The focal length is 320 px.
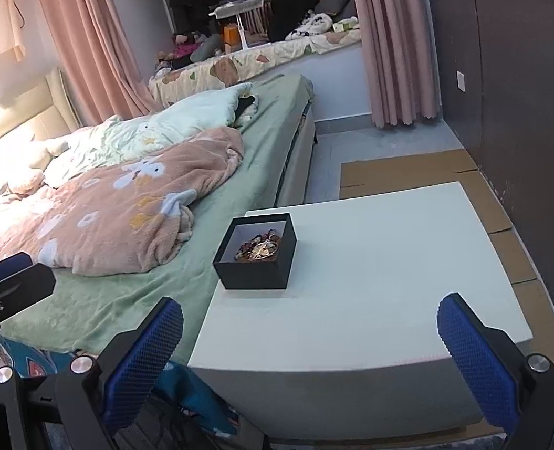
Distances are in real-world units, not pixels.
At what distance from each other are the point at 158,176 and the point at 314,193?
2.950 feet

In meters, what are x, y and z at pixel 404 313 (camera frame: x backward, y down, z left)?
(-0.390, 0.118, -0.164)

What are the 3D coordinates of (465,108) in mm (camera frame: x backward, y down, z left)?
(-1346, -576, -937)

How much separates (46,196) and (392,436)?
1604 mm

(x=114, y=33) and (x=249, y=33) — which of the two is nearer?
(x=114, y=33)

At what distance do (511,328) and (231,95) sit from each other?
4.018ft

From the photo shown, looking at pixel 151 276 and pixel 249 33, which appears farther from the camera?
pixel 249 33

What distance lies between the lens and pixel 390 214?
0.56m

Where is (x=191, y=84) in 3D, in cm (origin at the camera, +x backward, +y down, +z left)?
(-206.0, -96.4, 61.8)

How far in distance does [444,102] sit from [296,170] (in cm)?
117.4

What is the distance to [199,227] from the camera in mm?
711

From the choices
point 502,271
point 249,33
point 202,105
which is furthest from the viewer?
point 249,33

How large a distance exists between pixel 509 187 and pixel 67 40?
9.913 feet

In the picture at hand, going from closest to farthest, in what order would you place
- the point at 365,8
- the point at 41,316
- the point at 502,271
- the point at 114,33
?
the point at 502,271 → the point at 41,316 → the point at 365,8 → the point at 114,33

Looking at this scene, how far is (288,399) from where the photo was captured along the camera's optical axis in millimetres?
430

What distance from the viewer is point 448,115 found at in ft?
5.58

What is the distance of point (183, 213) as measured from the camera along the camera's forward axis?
70.4cm

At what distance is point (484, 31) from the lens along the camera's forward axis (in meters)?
0.87

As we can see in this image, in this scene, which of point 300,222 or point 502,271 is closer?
point 502,271

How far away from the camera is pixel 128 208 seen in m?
0.69

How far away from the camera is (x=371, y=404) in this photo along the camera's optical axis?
407 mm

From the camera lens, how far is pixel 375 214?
1.880ft

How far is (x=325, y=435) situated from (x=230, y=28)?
2221mm
